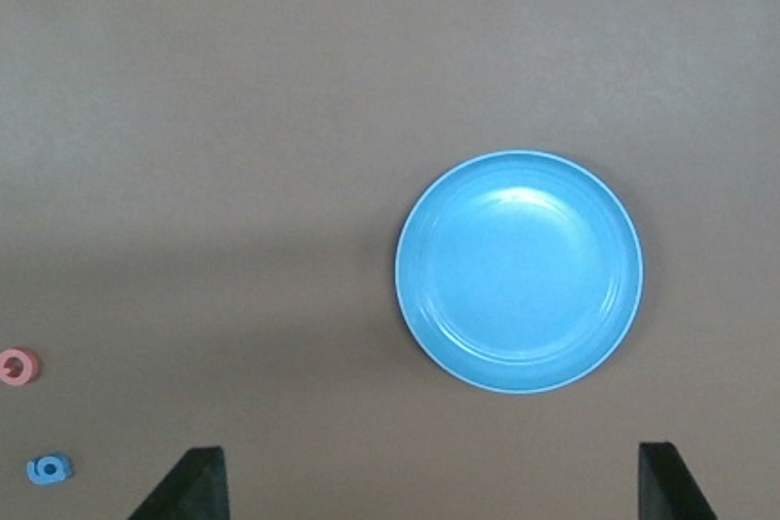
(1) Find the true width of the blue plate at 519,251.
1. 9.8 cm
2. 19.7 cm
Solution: 2.
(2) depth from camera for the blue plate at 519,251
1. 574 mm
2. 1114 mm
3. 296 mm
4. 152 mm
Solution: 1.
